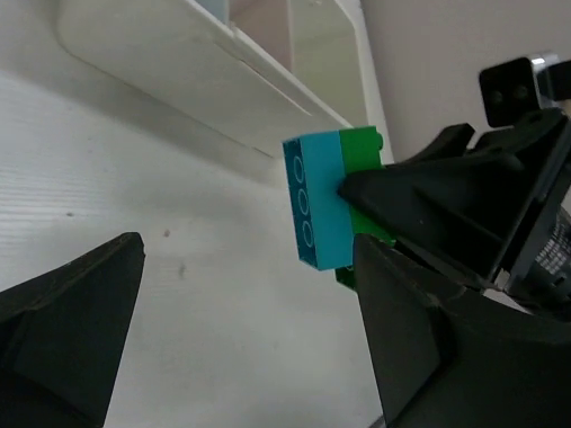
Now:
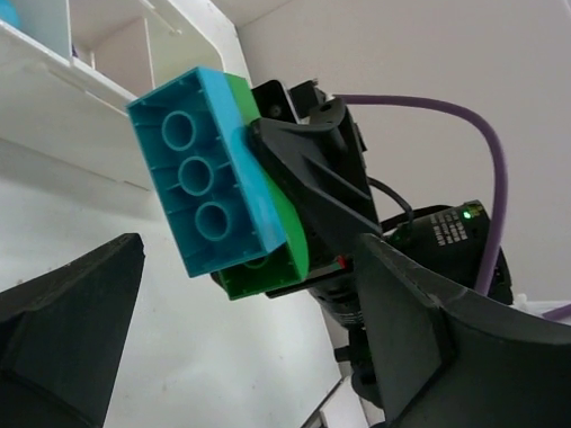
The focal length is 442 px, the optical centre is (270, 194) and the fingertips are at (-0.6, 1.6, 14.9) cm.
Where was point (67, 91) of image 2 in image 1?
[224, 60]
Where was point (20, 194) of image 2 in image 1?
[166, 151]
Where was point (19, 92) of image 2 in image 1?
[183, 59]
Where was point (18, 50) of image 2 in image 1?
[193, 21]
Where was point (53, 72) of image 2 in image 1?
[217, 42]
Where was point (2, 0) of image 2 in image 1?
out of view
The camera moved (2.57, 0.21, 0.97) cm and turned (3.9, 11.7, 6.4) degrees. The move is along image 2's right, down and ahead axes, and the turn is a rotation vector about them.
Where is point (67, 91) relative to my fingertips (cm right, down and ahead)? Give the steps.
In image 1: (224, 60)
Lens distortion: small
With the camera's turn undone = (224, 60) rotated by (-3.9, -11.7, -6.4) degrees = (118, 98)
Parallax in x = 118 - 67 = 51 px
Pixels from centre = 118 - 270 = -152 px
Depth = (focal length × move right - pixels from centre × move ahead) / parallax = (442 × 2.57 - (-152) × 0.97) / 51 = (1135.94 - (-147.44)) / 51 = 1283.38 / 51 = 25.2 cm
Right of the camera ≈ -11.8 cm
Down from the camera ≈ -5.9 cm
From the fingertips = (right, down, depth) - fingertips = (-11.8, -5.9, 25.2) - (-0.6, 1.6, 14.9) = (-11.2, -7.5, 10.3) cm
Is that point where the fingertips would close? no
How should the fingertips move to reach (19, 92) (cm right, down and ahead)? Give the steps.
In image 1: (183, 59)
Lens distortion: small
With the camera's turn undone = (183, 59) rotated by (-3.9, -11.7, -6.4) degrees = (73, 100)
Parallax in x = 73 - 19 = 54 px
Pixels from centre = 73 - 270 = -197 px
Depth = (focal length × move right - pixels from centre × move ahead) / parallax = (442 × 2.57 - (-197) × 0.97) / 54 = (1135.94 - (-191.09)) / 54 = 1327.03 / 54 = 24.6 cm
Right of the camera = (x - centre x) × depth / focal length = (19 - 270) × 24.6 / 442 = -14.0 cm
Down from the camera = (y - centre y) × depth / focal length = (92 - 194) × 24.6 / 442 = -5.7 cm
From the fingertips = (right, down, depth) - fingertips = (-14.0, -5.7, 24.6) - (-0.6, 1.6, 14.9) = (-13.4, -7.3, 9.7) cm
Is that point where the fingertips would close? no
